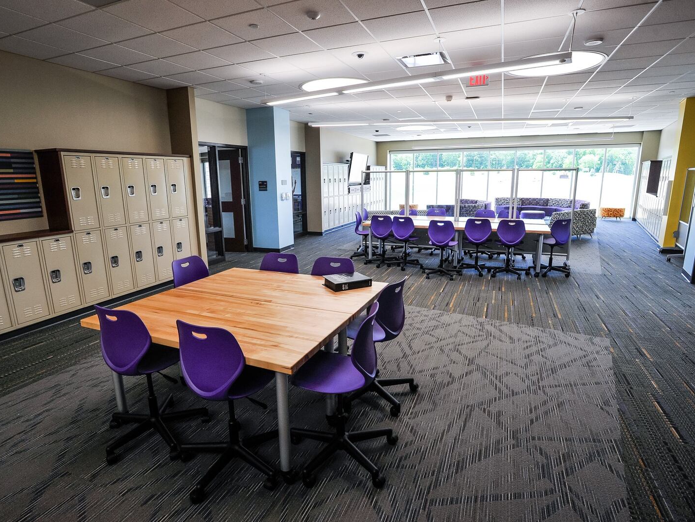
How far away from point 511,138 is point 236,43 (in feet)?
39.2

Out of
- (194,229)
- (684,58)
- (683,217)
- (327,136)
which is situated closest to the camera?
(684,58)

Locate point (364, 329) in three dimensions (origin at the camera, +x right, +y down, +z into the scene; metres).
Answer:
(0.09, 0.35, 2.03)

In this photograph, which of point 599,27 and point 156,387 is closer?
point 156,387

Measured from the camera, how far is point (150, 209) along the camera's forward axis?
538 cm

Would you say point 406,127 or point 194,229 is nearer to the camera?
point 194,229

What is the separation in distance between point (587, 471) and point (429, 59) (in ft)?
14.1

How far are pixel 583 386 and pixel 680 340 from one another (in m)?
1.61

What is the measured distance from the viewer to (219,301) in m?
2.72

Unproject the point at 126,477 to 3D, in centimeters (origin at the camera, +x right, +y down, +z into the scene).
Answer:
(-124, 121, 214)

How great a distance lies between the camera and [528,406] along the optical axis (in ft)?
9.24

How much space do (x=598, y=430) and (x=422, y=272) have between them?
4.21 meters

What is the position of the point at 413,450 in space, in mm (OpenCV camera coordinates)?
(394, 1141, 2363)

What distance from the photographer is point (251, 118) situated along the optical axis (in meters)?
7.84

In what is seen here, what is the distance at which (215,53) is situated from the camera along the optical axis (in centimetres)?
425

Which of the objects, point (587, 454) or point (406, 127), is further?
point (406, 127)

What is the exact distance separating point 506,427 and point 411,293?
9.63 feet

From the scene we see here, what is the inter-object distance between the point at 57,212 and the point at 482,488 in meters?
4.99

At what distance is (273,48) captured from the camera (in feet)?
13.6

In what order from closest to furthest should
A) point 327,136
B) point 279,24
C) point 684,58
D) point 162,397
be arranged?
point 162,397, point 279,24, point 684,58, point 327,136

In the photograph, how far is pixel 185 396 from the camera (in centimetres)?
296

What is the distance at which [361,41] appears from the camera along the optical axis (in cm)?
397

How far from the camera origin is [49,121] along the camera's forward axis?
4458 mm
